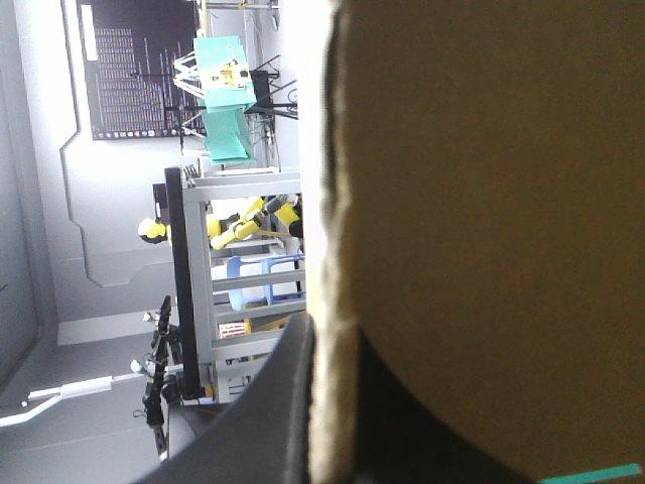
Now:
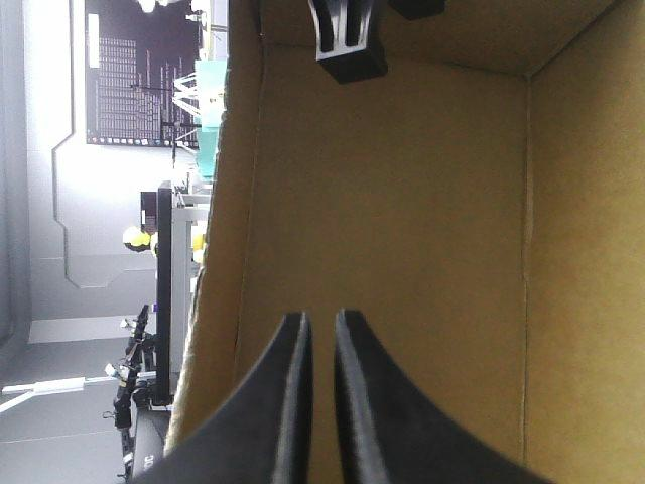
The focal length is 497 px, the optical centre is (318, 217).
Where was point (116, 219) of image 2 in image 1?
[131, 215]
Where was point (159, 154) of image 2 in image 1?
[167, 144]
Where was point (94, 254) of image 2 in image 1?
[112, 251]
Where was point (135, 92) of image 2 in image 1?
[136, 82]
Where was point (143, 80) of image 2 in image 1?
[143, 68]
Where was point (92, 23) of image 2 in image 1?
[85, 15]
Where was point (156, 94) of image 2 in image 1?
[157, 82]
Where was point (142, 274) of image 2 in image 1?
[162, 267]
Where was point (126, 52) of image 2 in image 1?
[123, 42]
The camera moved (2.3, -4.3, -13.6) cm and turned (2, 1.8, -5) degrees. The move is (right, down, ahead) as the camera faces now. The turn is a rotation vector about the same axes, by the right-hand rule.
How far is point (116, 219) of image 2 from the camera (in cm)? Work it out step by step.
Match in image 1: (131, 215)
Lens distortion: small
Corrected for the turn = (131, 215) rotated by (-2, -1.8, 5) degrees = (113, 215)
Disparity in y = 215 − 219 = -4 px, too small to triangulate
Depth ≈ 464.5 cm
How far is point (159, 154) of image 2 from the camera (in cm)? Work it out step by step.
Match in image 1: (167, 144)
Lens distortion: small
Corrected for the turn = (167, 144) rotated by (-2, -1.8, 5) degrees = (157, 147)
Disparity in y = 147 − 154 = -7 px, too small to triangulate
Depth ≈ 471.5 cm
